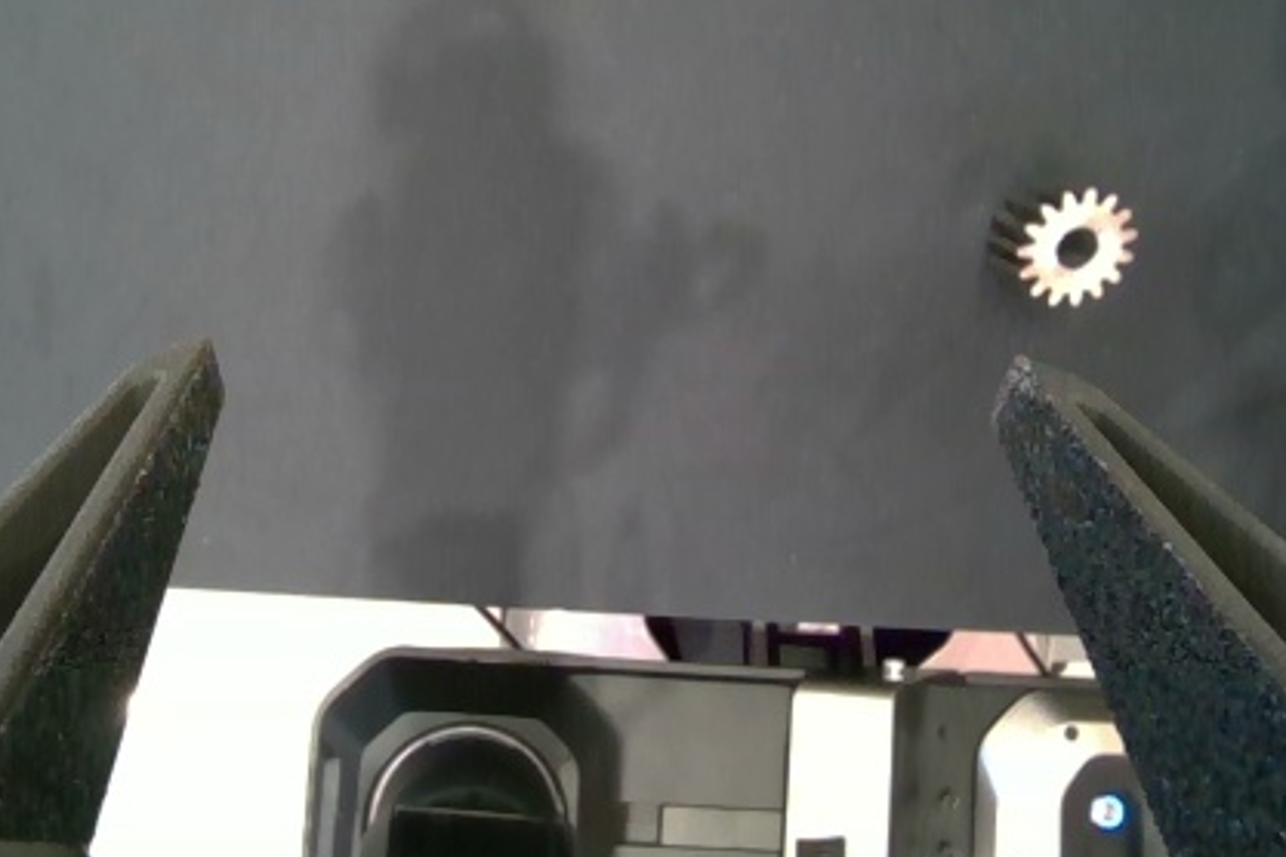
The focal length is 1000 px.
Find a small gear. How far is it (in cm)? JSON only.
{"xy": [1059, 241], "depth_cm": 35.2}
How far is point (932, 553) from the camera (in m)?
0.423
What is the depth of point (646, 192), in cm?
36.6
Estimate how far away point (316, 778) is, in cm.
48.1
